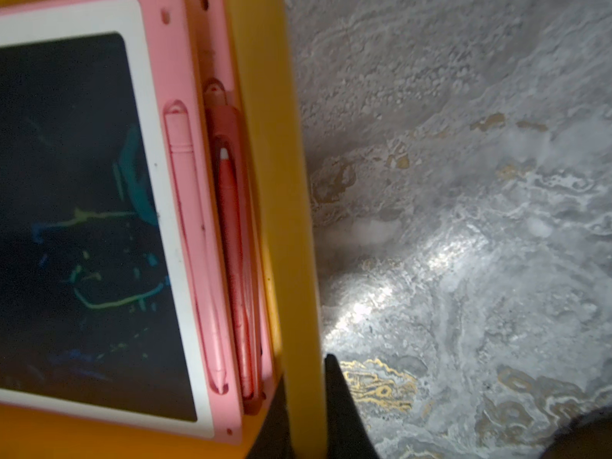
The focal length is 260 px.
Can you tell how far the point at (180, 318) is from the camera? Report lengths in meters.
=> 0.112 m
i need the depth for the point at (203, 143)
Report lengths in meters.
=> 0.087 m
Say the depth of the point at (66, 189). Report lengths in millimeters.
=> 106 mm
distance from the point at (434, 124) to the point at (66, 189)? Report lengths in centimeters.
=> 14.8 cm
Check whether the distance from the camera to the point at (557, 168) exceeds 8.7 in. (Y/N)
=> N
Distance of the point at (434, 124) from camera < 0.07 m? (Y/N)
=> N
